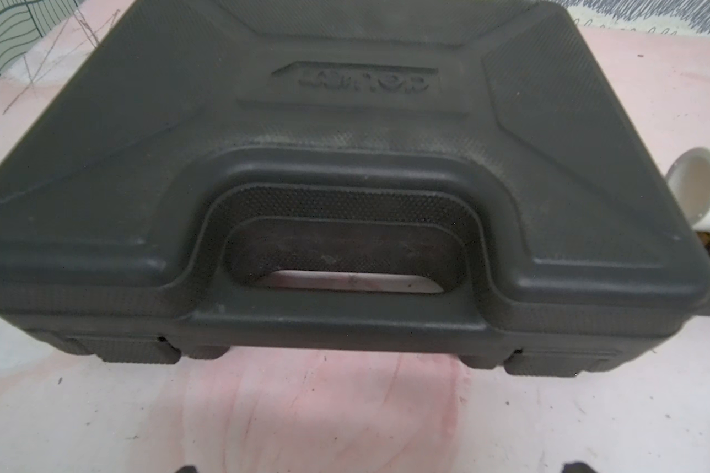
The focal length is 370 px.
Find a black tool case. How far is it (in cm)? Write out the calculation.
Position in the image: (277, 126)
Edge pixels: (1, 163), (664, 184)
Span in pixels = √((664 − 1)² + (184 − 163)²) = 663 px
Real span ≈ 21.6 cm
Depth = focal length × real span ÷ span in pixels = 370 × 21.6 ÷ 663 = 12.1 cm
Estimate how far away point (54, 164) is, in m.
0.116
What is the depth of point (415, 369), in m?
0.154
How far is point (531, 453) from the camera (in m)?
0.139
